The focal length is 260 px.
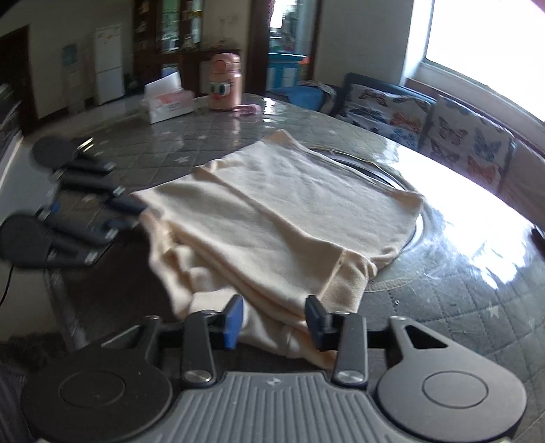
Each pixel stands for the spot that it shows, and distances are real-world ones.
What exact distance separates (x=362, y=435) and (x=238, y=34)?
316.2 cm

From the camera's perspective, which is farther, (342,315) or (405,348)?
(342,315)

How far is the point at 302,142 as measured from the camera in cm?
47.9

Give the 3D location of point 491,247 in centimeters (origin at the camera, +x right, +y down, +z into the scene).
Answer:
(34.1, 3.5, 29.1)

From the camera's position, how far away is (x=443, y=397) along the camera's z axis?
1.50 inches

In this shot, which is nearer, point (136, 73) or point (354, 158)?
point (354, 158)

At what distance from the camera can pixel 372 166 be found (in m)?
0.434

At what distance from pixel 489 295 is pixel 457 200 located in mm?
220

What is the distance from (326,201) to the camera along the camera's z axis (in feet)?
1.080

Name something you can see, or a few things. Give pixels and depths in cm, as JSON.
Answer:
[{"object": "tissue box", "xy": [169, 101], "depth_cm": 52.9}, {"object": "pink cartoon bottle", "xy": [224, 82], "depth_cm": 56.4}]

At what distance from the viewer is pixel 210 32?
2517 millimetres

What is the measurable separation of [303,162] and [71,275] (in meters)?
0.365

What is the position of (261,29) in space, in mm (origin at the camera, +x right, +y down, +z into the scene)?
(-122, -2116, 2246)

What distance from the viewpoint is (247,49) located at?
2.365 m

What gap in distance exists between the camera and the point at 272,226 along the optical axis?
10.28 inches

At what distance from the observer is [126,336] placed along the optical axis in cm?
6.9

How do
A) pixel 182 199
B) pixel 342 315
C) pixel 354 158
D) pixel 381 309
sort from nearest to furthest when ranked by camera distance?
pixel 342 315
pixel 381 309
pixel 182 199
pixel 354 158

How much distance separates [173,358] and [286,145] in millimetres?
388
